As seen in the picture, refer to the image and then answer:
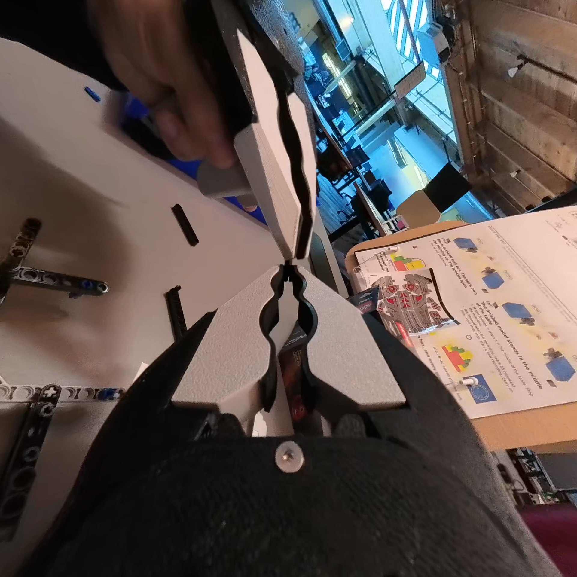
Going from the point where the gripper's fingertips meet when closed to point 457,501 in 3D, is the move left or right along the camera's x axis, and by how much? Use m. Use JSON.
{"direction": "right", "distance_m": 0.031}

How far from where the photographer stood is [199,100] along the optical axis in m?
0.12

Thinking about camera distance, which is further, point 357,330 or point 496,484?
point 357,330

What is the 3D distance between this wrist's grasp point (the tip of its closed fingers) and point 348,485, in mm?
119

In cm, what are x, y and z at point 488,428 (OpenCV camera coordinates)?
(22.9, 16.0, 27.8)

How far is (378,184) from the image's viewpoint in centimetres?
439.0

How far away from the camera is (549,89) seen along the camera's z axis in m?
3.58

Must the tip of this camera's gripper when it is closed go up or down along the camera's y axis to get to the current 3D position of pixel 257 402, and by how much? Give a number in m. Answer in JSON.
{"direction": "down", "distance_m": 0.048}

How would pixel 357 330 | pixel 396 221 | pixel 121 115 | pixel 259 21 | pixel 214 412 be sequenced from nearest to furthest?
pixel 214 412, pixel 357 330, pixel 259 21, pixel 121 115, pixel 396 221

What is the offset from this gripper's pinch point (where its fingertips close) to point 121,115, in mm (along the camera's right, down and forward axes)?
(-208, -200, 148)

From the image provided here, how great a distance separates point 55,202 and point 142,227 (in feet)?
0.21

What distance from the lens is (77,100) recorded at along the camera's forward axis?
25.9 centimetres

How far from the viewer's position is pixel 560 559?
0.806ft

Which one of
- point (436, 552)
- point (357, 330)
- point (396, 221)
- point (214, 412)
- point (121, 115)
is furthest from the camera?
point (396, 221)

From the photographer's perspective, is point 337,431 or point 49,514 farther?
point 49,514

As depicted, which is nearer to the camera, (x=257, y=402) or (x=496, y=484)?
(x=496, y=484)

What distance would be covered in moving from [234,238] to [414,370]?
332 mm

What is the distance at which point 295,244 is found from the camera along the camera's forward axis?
0.13 meters

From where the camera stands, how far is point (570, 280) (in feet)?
1.13

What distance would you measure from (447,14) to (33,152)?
6.30 m

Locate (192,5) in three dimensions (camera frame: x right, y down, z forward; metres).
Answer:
(-0.038, -0.113, 0.097)

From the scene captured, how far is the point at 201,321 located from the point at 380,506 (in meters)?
0.07

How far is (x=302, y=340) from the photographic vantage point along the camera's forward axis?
0.30 meters

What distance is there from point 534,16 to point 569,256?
205.02 inches

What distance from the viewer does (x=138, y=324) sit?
0.20 meters

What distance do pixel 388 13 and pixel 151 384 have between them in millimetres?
7379

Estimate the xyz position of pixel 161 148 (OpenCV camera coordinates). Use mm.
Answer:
(-166, -183, 317)
